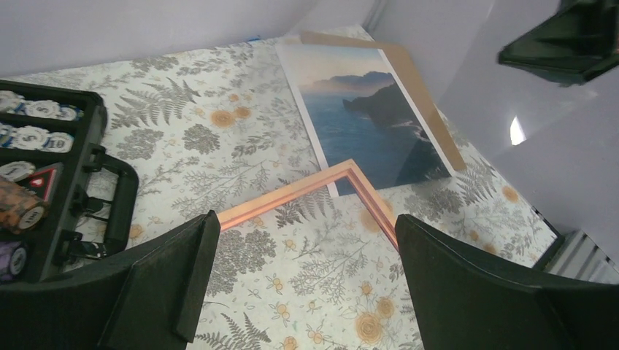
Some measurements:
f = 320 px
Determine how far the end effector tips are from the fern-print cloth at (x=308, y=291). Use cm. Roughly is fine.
roughly 32 cm
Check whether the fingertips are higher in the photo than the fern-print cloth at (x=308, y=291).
yes
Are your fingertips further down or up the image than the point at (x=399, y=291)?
up
